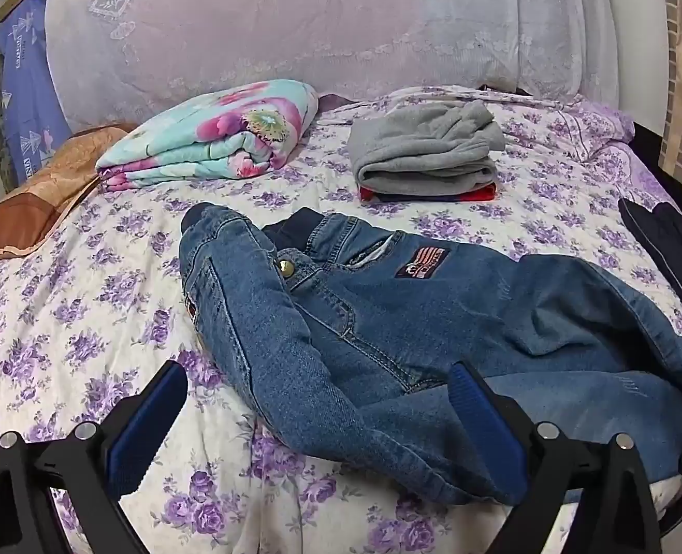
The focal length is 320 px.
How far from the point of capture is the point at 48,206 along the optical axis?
42.2 centimetres

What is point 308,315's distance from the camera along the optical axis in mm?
262

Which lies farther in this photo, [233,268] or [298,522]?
[233,268]

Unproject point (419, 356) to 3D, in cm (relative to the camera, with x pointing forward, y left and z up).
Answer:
(21.1, -5.4, -5.5)

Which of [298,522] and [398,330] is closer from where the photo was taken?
[298,522]

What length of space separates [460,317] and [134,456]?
0.680ft

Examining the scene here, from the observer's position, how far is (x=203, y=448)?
16.9 cm

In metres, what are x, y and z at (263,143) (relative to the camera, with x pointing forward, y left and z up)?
(0.490, 0.127, 0.225)

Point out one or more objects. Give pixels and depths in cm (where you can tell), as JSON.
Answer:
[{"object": "dark garment", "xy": [672, 257]}, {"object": "folded floral blanket", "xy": [216, 138], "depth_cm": 49.0}, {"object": "purple-flowered bed quilt", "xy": [87, 273], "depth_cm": 31.7}, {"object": "orange-brown pillow", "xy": [35, 195]}]

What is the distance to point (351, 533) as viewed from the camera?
0.139 m

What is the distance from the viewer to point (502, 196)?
1.478 feet

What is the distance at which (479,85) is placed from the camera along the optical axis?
0.687m

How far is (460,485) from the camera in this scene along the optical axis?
12.9cm

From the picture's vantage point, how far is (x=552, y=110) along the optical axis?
25.28 inches

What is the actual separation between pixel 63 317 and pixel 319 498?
32.8 centimetres

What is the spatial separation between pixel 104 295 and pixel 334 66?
2.574 feet

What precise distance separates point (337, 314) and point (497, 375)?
13.5 cm
